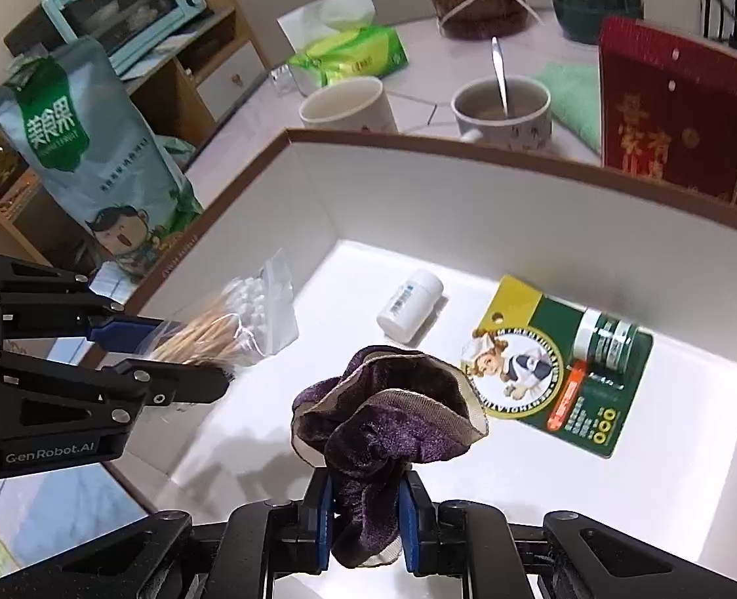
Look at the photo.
Query: How far is the spot at (235,300) from the spot at (253,495)? I need it in centimetres. Answer in a sentence.
Result: It's about 15.2 centimetres.
Query: need distance the spot at (77,346) to the spot at (391,350)
I need it in centimetres. Answer in a sentence.
Result: I'd say 46.5 centimetres.
Query: From the camera, how far is the spot at (358,84)? I need it in centimetres. Tell me briefly.
Result: 44.7 centimetres or so.
Query: Please report the distance between the lens and the spot at (77,346). I need it in centimetres. Answer in a sentence.
Result: The camera is 46.7 centimetres from the spot at (77,346).
Query: From the camera's point of view, is the spot at (182,103) more than 90 centimetres away? True or false?
Result: True.
Query: Relative to the spot at (391,350), how far back does the spot at (96,290) sit? I need it in centimetres. Answer in a sentence.
Result: It's 38.5 centimetres deeper.
